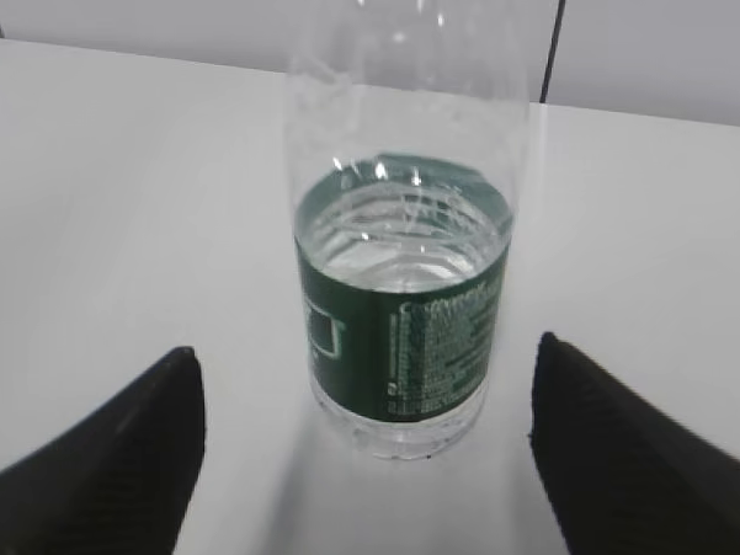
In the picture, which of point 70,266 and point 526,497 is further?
point 70,266

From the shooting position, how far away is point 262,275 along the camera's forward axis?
27.6cm

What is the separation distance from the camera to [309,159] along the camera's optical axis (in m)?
0.343

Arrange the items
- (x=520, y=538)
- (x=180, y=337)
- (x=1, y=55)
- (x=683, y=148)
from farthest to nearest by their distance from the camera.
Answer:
(x=1, y=55)
(x=683, y=148)
(x=180, y=337)
(x=520, y=538)

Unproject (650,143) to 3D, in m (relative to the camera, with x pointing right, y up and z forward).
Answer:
(0.163, 0.078, 0.348)

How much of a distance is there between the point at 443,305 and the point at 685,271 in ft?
0.545

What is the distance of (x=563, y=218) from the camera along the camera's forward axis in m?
0.301

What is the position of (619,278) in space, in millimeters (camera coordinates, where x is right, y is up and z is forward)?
(112, 0, 271)

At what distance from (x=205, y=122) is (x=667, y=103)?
293 mm

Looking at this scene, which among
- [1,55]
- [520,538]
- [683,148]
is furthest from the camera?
[1,55]

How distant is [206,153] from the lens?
0.349 meters

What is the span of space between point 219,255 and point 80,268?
6.3 cm

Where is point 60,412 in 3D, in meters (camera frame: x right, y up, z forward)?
(-0.114, -0.050, 0.227)

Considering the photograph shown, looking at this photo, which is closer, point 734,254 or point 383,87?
point 734,254

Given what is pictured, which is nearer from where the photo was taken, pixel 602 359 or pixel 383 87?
pixel 602 359

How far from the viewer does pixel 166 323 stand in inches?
10.10

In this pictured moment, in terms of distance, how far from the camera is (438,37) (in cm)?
38.7

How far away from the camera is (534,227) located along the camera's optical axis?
11.67 inches

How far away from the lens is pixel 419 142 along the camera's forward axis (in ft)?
1.160

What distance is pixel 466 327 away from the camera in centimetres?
17.3

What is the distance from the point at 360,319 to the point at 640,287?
6.27 inches

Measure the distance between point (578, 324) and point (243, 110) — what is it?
9.79 inches

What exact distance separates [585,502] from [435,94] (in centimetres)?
33.9
